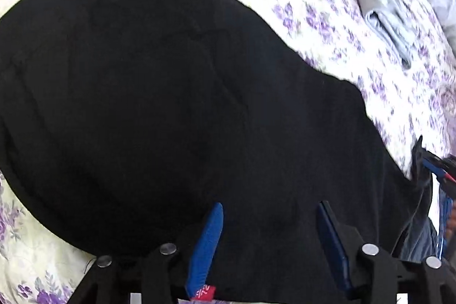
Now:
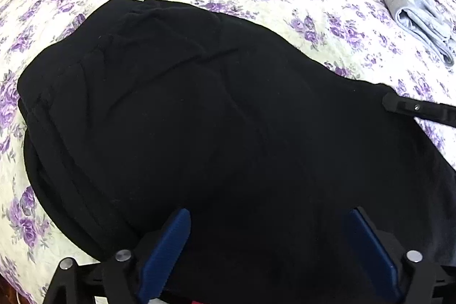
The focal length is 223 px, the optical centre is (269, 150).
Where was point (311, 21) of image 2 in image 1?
[290, 8]
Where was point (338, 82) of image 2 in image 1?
[311, 75]
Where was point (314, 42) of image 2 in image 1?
[290, 29]
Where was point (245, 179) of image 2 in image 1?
[227, 161]
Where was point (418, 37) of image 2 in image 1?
[382, 38]
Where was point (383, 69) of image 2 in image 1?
[346, 64]
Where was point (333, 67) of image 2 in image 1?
[304, 56]
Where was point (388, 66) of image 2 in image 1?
[351, 62]
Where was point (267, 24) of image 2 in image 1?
[252, 5]
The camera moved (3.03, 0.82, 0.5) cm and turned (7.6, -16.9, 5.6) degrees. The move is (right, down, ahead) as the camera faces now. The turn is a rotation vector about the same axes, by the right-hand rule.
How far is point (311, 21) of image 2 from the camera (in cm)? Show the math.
Same point in image 1: (290, 8)
Lens distortion: too large to triangulate
Depth: about 23.7 cm
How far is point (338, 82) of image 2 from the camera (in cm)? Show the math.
Same point in image 1: (311, 75)
Lens distortion: too large to triangulate
Depth: about 19.3 cm
